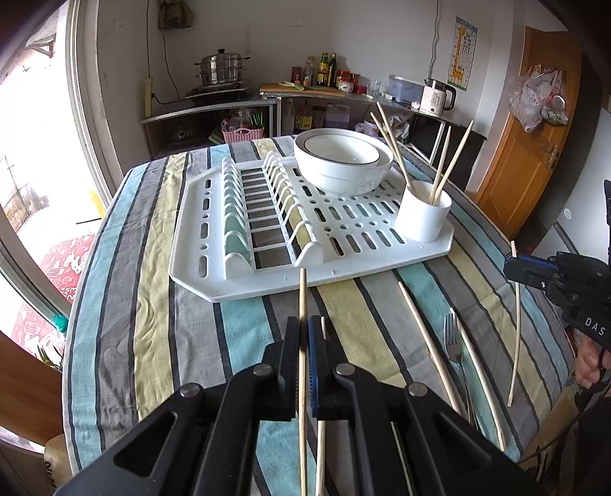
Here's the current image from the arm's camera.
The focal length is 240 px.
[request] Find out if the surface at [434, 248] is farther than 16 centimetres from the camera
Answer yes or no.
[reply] Yes.
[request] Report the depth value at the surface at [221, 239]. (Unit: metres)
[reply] Roughly 0.276 metres.
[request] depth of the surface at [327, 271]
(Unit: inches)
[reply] Roughly 9.9 inches.
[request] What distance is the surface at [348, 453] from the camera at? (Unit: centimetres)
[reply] Roughly 14.3 centimetres.
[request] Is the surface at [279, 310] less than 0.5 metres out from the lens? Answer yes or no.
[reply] Yes.
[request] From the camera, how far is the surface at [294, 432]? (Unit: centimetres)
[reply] Roughly 15.4 centimetres.
